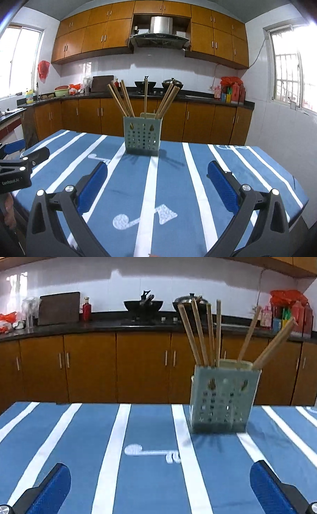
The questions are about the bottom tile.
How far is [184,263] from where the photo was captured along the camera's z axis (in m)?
1.828

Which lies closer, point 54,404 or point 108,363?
point 54,404

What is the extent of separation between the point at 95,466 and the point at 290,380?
6.196ft

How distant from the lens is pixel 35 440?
14.97 inches

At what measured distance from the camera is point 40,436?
0.395 m

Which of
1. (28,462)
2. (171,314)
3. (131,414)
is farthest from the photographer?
(171,314)

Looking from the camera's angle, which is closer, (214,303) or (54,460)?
(54,460)

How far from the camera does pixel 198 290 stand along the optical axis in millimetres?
1925

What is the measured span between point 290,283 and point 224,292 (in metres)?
0.880

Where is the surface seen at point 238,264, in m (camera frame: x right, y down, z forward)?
(0.807, -1.255, 1.861)

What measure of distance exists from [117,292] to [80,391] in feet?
3.222

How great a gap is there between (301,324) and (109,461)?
2.147 meters

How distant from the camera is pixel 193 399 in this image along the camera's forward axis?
0.428 metres

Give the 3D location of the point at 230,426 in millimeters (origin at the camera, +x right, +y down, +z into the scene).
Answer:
(152, 85, 436)

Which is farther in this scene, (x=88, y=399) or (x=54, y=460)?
(x=88, y=399)

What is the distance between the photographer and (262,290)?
1.960 m

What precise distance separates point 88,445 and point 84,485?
109 mm

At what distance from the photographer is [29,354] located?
1.400m

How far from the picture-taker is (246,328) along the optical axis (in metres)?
1.880

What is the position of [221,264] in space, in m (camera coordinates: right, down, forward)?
(0.613, -1.221, 1.853)

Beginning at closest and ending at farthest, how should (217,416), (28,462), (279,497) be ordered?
(279,497) → (28,462) → (217,416)

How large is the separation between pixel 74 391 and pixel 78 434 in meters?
1.220

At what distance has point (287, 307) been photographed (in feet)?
5.992
